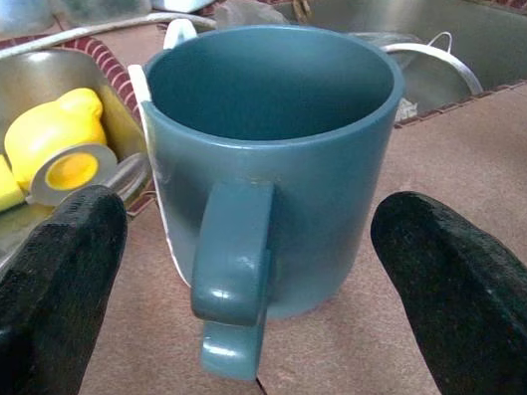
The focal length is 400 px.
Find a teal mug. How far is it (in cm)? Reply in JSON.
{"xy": [269, 120], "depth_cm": 17.7}
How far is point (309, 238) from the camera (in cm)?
11.8
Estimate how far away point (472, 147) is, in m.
0.249
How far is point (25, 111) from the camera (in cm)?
45.8
